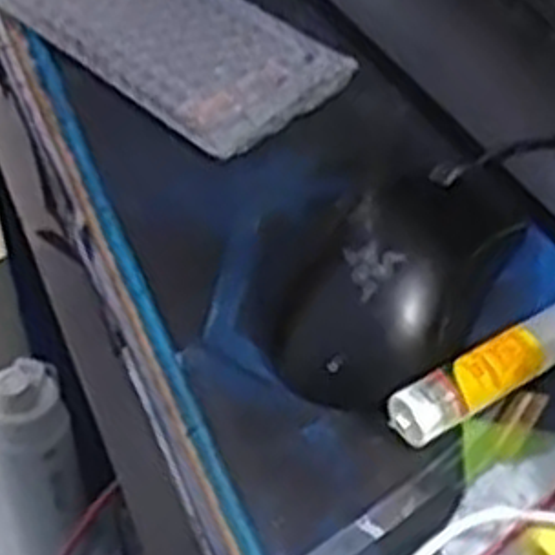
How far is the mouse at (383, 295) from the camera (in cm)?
47.7
